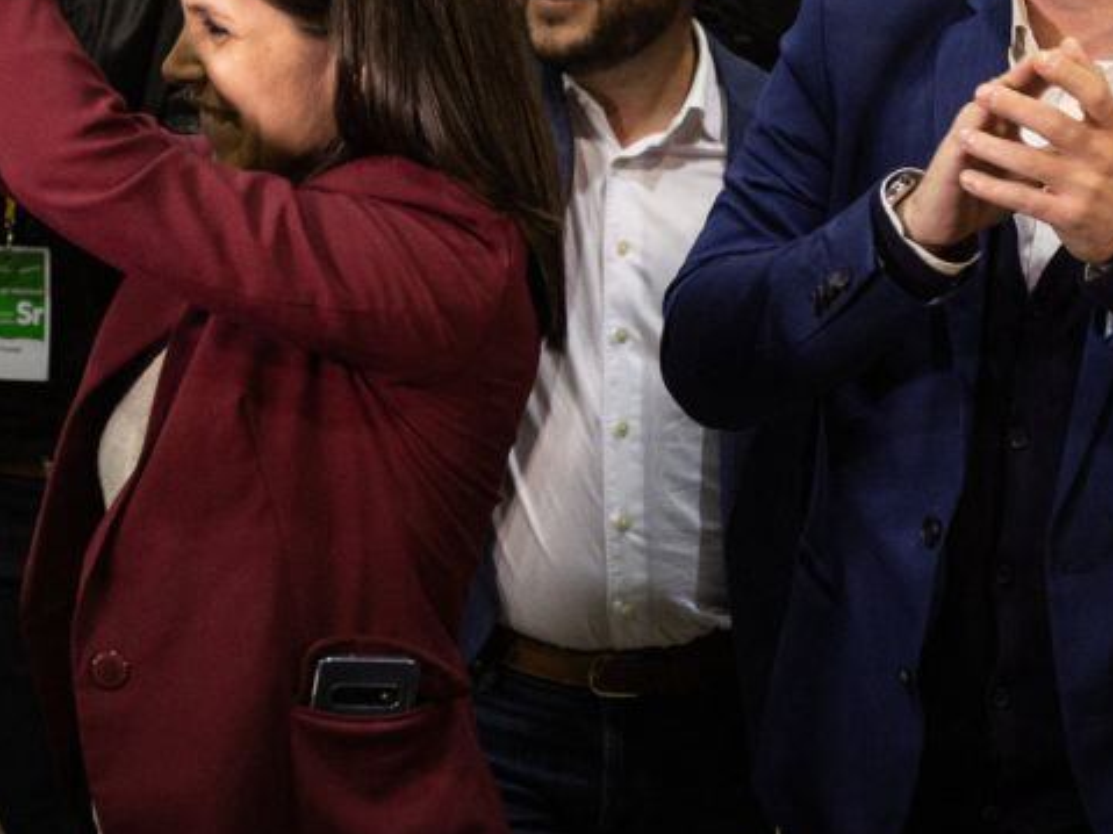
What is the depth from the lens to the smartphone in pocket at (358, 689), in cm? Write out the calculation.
Edge pixels: (309, 683), (422, 688)
Actual span parallel to the image plane ≈ 8.1 cm
Span in pixels = √((422 - 309)² + (688 - 683)²) = 113 px
Focal length ≈ 2730 px
Distance = focal length · actual span / span in pixels = 2730 · 8.1 / 113 = 195.7 cm
